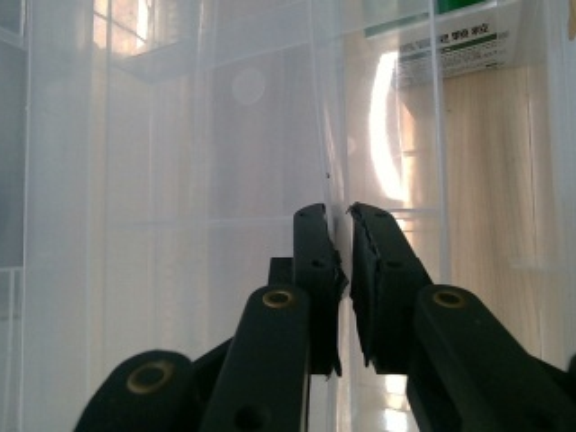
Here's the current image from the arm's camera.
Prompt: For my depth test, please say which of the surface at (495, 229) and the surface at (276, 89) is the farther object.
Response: the surface at (495, 229)

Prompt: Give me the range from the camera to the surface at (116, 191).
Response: approximately 26.8 cm

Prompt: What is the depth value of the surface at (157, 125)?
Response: approximately 25.2 cm

